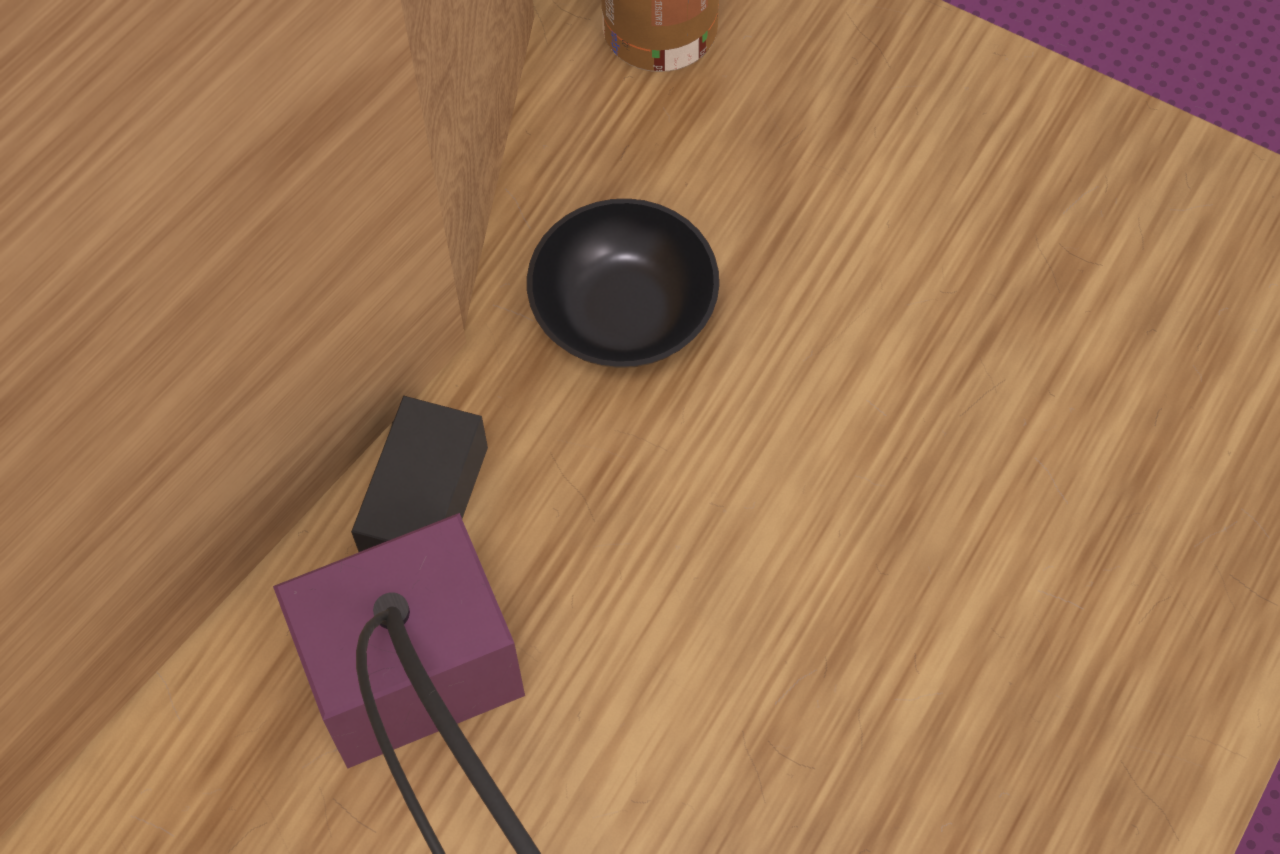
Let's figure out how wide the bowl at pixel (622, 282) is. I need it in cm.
10.0
